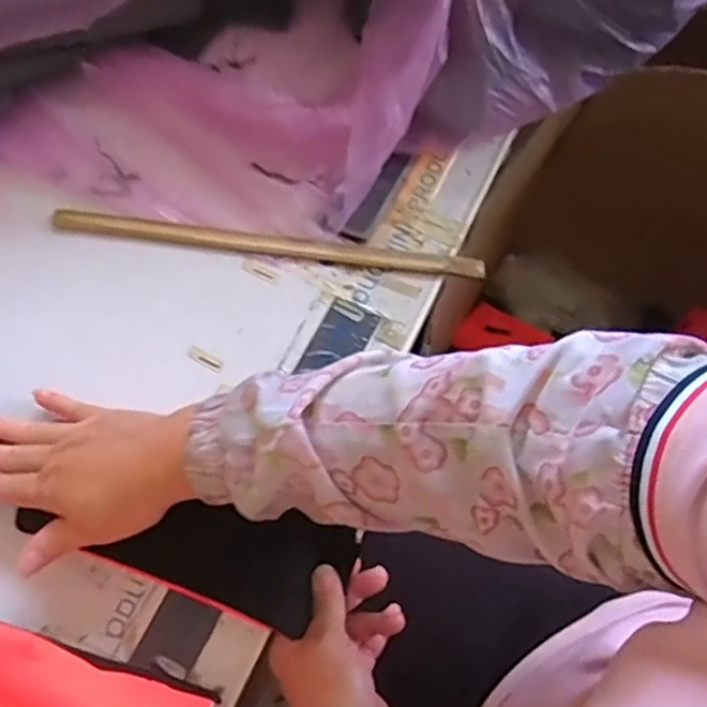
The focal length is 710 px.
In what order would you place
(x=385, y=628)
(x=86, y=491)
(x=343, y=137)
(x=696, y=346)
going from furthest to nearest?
(x=343, y=137)
(x=385, y=628)
(x=86, y=491)
(x=696, y=346)

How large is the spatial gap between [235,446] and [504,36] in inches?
14.65

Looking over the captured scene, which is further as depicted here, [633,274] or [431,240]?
[633,274]

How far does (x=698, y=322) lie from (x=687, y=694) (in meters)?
1.13

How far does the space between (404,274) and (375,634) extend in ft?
0.87

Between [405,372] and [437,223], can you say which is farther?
[437,223]

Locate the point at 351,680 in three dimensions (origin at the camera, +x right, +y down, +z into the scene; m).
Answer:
(-0.001, 0.197, 0.428)

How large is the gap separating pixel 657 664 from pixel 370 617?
0.25 metres

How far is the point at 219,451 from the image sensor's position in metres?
0.39

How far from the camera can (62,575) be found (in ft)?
1.56

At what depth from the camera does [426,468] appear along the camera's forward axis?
0.33m

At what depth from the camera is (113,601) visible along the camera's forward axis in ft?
1.54

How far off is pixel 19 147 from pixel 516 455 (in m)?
0.49

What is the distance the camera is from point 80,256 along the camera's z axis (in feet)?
1.83

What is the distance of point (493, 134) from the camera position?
579 millimetres

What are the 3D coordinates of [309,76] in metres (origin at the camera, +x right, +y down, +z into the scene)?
(-0.037, -0.232, 0.596)

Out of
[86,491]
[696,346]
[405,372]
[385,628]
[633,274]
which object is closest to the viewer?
[696,346]

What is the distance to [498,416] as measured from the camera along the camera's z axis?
30.5cm

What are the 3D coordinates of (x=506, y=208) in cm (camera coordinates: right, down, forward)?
(26.4, -25.1, 123.2)

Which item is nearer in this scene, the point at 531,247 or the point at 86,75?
the point at 86,75

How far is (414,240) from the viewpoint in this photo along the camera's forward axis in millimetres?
566

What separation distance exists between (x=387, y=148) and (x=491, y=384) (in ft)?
0.87

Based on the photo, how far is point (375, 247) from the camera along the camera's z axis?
560 mm
